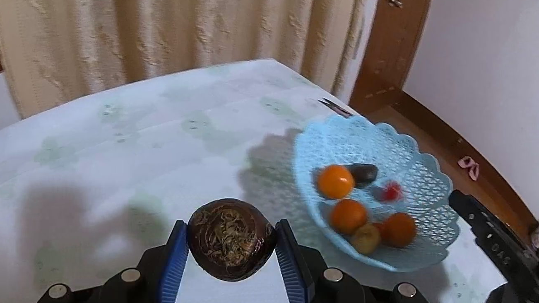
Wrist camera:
Please work out how wide the dark brown round fruit at (230, 238) is.
a: 4 cm b: 6 cm
a

Of the two, the orange fruit at (336, 182) and the dark brown round fruit at (230, 238), which one is farther back?
a: the orange fruit b: the dark brown round fruit
a

